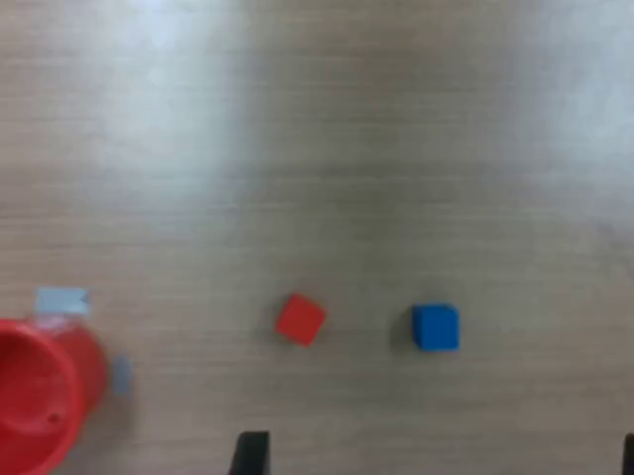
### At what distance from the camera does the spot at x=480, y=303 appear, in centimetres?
42.4

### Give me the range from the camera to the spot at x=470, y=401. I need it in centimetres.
42.5

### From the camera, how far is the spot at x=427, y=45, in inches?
16.4

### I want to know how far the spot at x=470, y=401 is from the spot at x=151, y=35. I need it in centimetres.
33.1

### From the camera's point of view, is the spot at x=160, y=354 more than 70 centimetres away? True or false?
False.

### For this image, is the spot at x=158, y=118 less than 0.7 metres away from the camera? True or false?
True.

